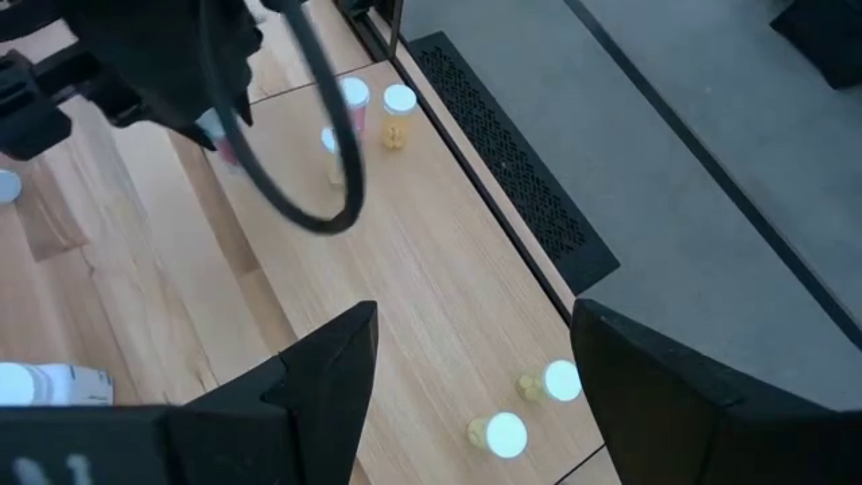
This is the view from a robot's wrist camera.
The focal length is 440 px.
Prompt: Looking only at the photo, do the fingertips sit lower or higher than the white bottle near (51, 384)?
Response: higher

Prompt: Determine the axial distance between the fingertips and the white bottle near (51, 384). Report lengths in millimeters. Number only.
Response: 127

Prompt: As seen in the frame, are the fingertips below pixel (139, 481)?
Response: no

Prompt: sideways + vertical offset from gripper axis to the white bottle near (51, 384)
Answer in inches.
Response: left by 9.9; down by 4.8

